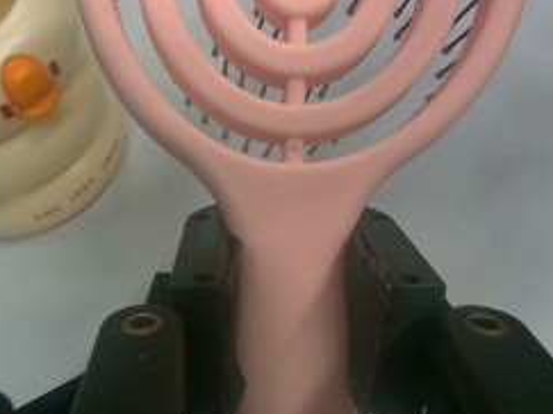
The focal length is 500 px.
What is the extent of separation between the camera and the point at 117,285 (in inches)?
8.57

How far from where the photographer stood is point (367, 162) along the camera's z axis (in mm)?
77

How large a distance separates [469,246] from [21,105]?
193mm

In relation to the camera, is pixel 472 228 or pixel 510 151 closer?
pixel 472 228

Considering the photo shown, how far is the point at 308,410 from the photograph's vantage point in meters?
0.074

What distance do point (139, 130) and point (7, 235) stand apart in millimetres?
85

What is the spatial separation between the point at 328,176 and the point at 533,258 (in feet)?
0.616

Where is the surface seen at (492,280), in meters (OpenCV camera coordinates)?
(0.094, 0.033, 0.222)

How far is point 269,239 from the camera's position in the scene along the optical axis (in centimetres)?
7.4

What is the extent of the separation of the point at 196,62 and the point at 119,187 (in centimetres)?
18.4

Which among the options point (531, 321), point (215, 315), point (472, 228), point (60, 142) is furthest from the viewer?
point (472, 228)

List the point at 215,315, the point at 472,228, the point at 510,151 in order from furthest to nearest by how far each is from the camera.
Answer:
the point at 510,151
the point at 472,228
the point at 215,315

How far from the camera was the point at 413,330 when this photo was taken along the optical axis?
2.55 inches

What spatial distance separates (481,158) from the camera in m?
0.253

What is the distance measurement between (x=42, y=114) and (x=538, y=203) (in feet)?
0.719

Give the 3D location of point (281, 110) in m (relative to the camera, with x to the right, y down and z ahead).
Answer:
(0.000, -0.014, 0.073)

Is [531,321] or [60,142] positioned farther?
[531,321]

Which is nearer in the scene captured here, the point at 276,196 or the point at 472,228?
the point at 276,196

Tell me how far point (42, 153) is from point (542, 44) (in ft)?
0.883

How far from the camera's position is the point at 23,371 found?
7.80 inches

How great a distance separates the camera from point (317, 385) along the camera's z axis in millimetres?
75

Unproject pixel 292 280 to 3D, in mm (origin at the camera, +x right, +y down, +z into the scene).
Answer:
(2, 11, 74)

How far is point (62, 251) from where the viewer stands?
0.225 m
